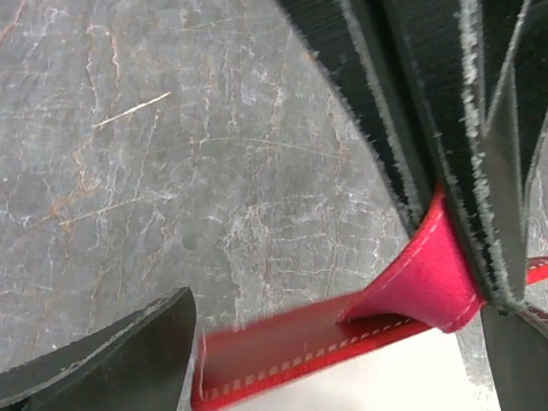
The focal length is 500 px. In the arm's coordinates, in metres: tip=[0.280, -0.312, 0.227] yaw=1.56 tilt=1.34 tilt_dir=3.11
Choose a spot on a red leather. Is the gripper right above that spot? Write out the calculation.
Red leather: at (420, 296)
Going straight down, the gripper lands at: (310, 404)
Error right in the picture ≈ 0.012 m
Error up in the picture ≈ -0.015 m, after correcting for the viewing angle (in raw pixels, the point is above the landing spot)
Picture right, in the arm's axes = (cos(yaw), sin(yaw)) = (cos(1.56), sin(1.56)) = (0.011, 1.000)
Picture up, in the arm's axes = (-sin(yaw), cos(yaw)) = (-1.000, 0.011)
Move = error right × picture right + error up × picture up = 0.012 × (0.011, 1.000) + (-0.015) × (-1.000, 0.011) = (0.015, 0.012) m
Target = tip + move = (0.280, -0.312) + (0.015, 0.012) = (0.295, -0.300) m
Length of the move = √(0.015² + 0.012²) = 0.019 m
Lined up (within 0.02 m)? 0.019 < 0.02, so yes
